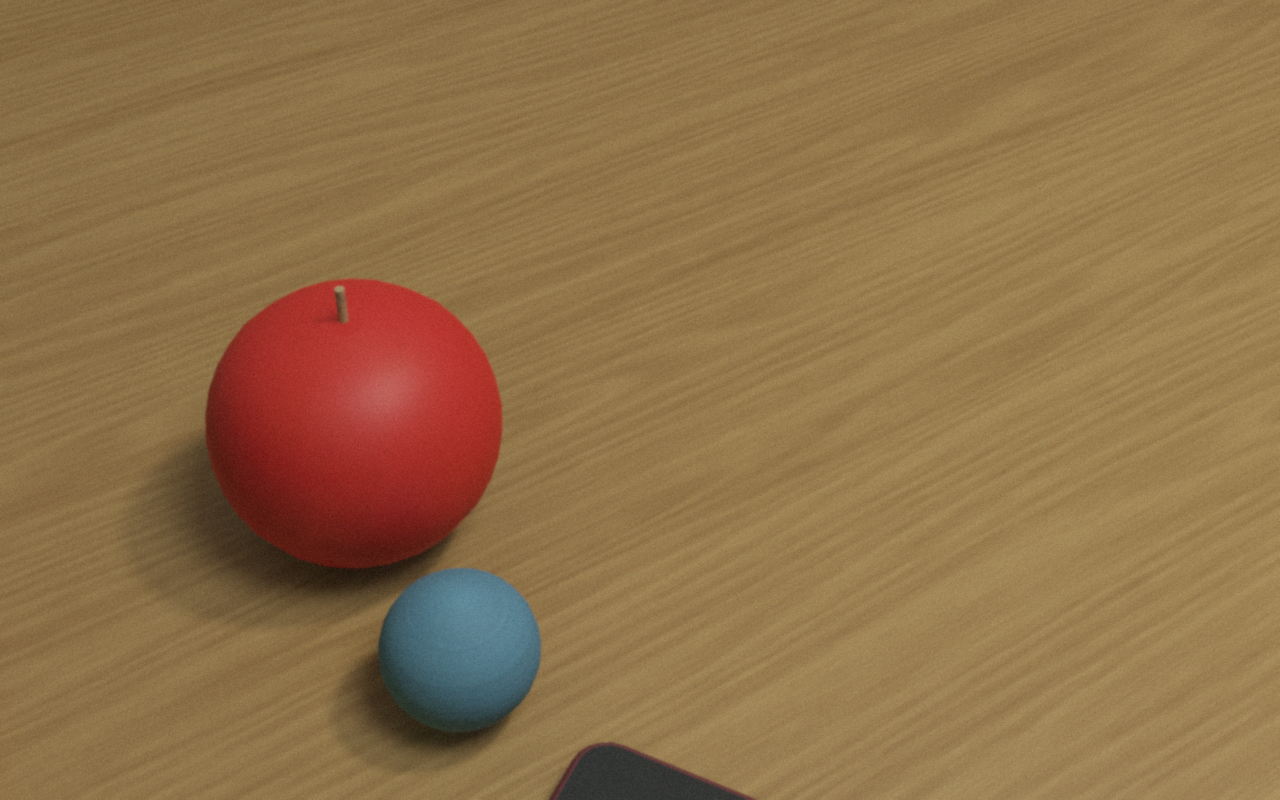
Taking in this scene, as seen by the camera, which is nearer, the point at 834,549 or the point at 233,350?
the point at 233,350

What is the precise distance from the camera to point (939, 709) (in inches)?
16.11

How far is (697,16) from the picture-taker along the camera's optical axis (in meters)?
0.656

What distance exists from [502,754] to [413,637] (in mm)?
42

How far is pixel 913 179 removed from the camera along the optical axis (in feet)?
1.896

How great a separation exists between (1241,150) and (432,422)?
1.164 feet

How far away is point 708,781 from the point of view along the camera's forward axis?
38.2 centimetres

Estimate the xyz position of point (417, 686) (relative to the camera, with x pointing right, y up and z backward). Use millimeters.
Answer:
(-52, -67, -376)

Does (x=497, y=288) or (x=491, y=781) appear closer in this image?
(x=491, y=781)

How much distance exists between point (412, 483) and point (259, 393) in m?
0.043

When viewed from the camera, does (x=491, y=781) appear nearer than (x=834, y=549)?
Yes

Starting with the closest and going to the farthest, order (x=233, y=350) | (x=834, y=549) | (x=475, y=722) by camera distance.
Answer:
1. (x=475, y=722)
2. (x=233, y=350)
3. (x=834, y=549)

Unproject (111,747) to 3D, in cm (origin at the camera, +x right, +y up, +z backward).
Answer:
(-13.0, -8.5, -39.3)

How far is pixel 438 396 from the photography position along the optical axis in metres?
0.400

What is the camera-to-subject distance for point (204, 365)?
494 millimetres

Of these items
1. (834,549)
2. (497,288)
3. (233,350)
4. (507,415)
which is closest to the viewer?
(233,350)

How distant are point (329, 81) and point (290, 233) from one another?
0.095 m

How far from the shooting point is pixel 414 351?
401mm

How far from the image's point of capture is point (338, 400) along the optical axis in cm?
39.0

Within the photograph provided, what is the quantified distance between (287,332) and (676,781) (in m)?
0.146

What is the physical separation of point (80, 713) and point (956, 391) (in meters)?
0.269

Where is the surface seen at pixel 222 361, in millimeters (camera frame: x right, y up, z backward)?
(-107, 10, -412)

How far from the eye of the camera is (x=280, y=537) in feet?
1.334
